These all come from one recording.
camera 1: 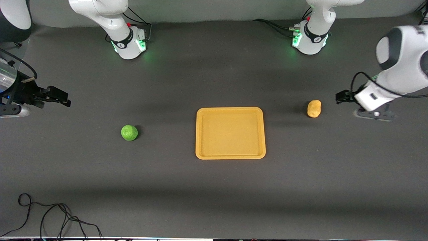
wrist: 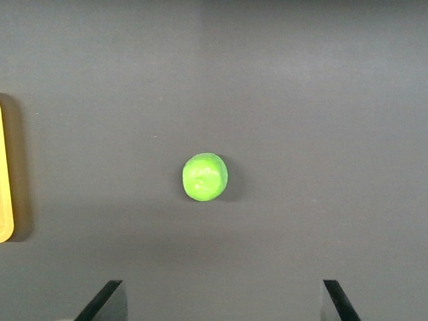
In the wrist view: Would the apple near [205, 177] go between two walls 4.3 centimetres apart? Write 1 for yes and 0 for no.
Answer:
0
